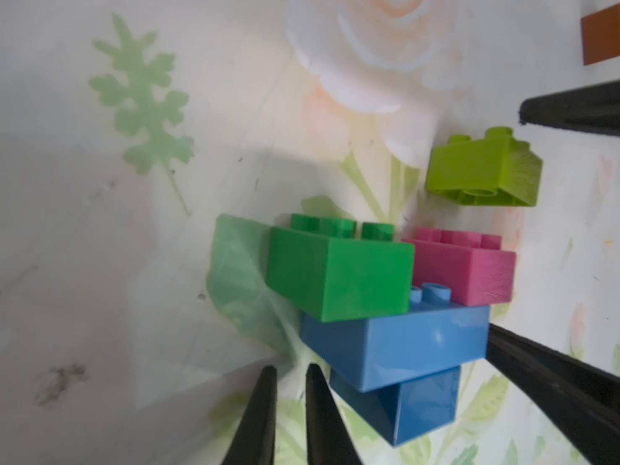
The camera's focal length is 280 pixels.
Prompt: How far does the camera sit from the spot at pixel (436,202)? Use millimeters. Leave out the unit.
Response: 142

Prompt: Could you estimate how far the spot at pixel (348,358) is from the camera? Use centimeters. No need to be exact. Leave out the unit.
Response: 8

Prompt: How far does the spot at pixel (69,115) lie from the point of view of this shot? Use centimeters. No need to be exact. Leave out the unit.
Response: 6

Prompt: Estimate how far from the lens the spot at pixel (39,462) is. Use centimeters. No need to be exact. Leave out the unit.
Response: 7

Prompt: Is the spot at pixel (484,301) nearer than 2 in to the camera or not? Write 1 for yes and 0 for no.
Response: 0

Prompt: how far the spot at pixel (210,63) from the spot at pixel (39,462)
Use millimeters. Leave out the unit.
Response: 107

